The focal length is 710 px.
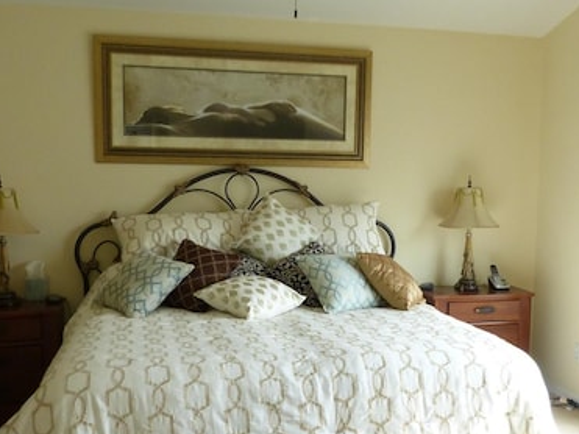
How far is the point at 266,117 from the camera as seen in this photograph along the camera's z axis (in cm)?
443

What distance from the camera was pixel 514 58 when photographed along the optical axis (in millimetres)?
4699

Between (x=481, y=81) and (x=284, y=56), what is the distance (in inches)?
51.9

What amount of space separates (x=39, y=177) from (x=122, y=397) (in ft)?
7.32

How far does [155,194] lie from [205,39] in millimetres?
966

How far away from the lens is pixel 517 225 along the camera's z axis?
15.5 feet

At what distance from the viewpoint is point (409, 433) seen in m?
2.49

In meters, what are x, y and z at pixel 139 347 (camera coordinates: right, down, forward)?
(-0.56, 0.49, 2.68)

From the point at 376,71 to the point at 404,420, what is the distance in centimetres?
265

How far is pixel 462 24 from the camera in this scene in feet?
14.9

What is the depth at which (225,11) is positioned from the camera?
4333 mm

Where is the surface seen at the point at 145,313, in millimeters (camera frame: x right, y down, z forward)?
(-656, 444, 3291)

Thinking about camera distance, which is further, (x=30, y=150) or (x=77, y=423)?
(x=30, y=150)

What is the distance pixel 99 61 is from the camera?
4.27 metres

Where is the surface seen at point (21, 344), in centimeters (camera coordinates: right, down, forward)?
(-143, 68, 386)

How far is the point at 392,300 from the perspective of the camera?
349 centimetres

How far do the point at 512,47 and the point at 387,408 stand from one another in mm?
3069

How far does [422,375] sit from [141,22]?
9.17 ft

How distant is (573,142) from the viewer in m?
4.31

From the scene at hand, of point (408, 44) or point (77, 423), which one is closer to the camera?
point (77, 423)
